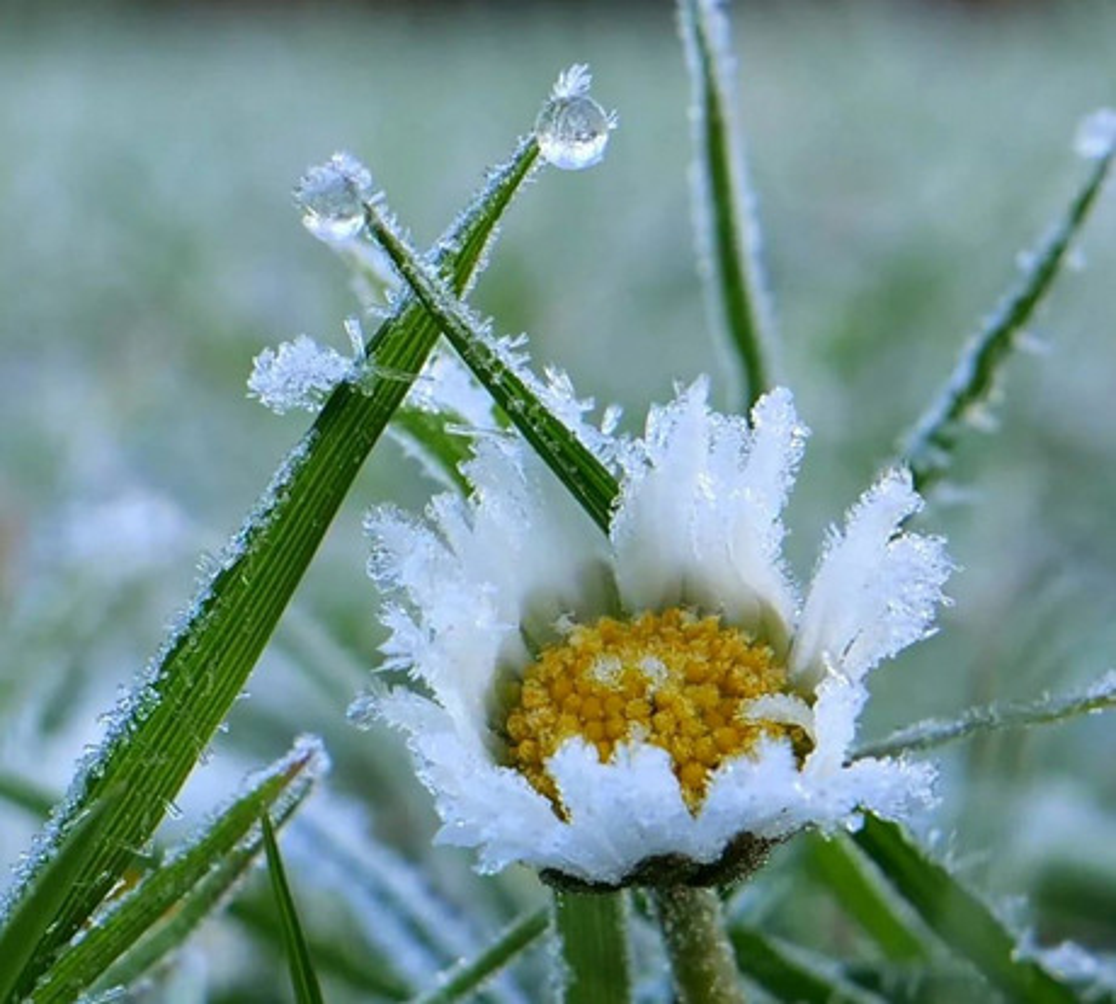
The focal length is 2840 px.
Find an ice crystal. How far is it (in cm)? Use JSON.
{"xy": [297, 374], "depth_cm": 8.1}
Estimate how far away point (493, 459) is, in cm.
8.1
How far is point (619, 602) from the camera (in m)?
0.08
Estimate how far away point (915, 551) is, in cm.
7.6
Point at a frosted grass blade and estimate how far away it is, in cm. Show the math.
Pixel: (500, 377)
Opposite edges: (367, 207), (610, 517)
Apparent size = √((610 - 367)² + (517 - 207)²) = 394 px
Physical size ≈ 1.1 cm
Depth = focal length × physical size / apparent size = 2840 × 1.1 / 394 = 7.9 cm
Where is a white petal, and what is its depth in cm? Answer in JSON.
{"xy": [748, 517], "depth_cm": 7.9}
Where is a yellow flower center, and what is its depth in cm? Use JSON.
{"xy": [646, 697], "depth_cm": 7.8}
